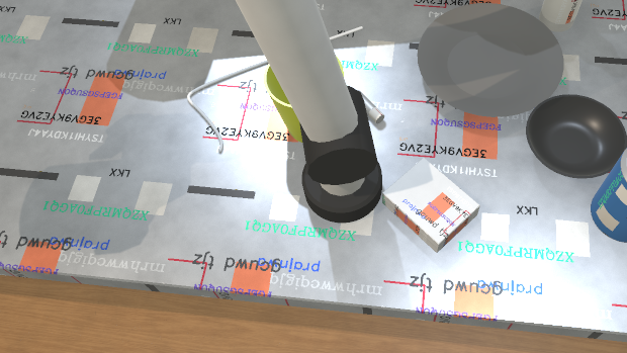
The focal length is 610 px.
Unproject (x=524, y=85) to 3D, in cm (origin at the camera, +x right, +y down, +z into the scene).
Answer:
(27.2, -11.8, 77.2)

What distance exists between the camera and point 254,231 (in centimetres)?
71.6

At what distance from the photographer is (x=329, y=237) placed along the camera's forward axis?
70.2 centimetres

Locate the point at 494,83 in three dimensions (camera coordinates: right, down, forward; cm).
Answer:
(23.4, -12.1, 77.9)

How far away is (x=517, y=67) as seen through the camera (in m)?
0.79

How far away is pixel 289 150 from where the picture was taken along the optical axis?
0.77 meters

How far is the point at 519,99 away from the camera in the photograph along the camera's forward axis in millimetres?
755

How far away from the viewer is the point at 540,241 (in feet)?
2.21

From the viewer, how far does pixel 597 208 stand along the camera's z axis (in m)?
0.66

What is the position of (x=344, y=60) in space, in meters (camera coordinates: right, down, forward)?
(0.042, -0.156, 0.826)

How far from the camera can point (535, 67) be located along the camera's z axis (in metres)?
0.78

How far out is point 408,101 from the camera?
783 millimetres
